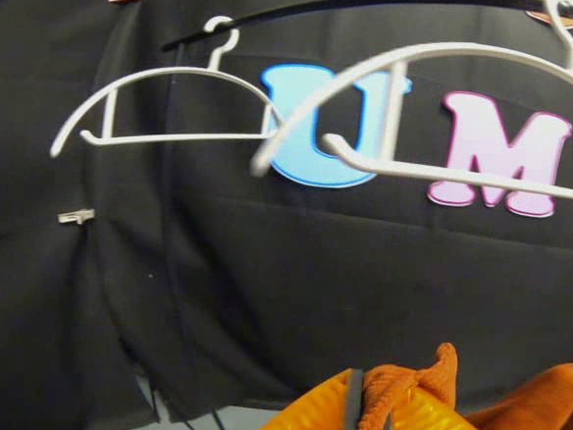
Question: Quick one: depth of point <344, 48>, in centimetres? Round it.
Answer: 62 centimetres

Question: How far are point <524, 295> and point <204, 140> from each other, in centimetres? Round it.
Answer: 98 centimetres

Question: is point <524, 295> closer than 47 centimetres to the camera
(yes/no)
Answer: No

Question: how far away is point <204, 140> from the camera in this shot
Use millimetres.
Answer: 720 millimetres

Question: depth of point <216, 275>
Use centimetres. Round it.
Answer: 82 centimetres

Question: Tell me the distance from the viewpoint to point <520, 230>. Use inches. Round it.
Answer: 24 inches

